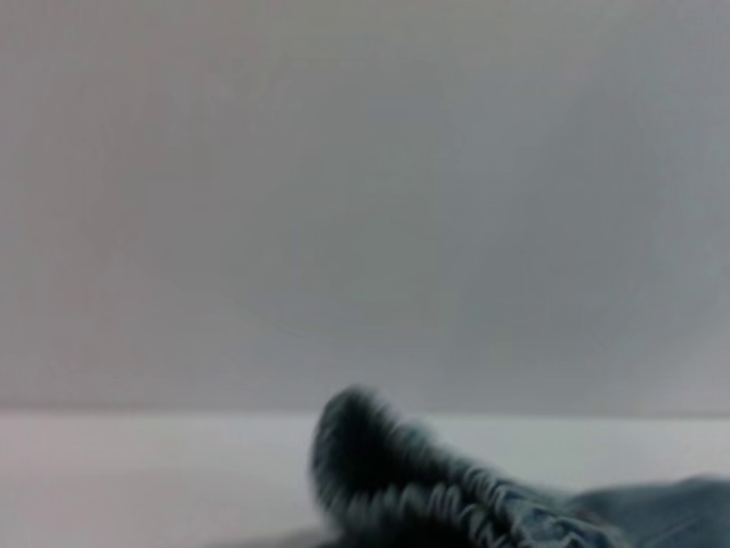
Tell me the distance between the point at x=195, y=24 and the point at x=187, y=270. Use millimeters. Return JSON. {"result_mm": 113}
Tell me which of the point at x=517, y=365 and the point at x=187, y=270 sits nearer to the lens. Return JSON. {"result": "point at x=187, y=270"}
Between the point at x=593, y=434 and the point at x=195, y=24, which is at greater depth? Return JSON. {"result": "point at x=593, y=434"}
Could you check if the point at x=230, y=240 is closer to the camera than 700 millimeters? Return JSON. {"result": true}
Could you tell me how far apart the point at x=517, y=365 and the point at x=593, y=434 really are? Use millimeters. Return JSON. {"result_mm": 126}
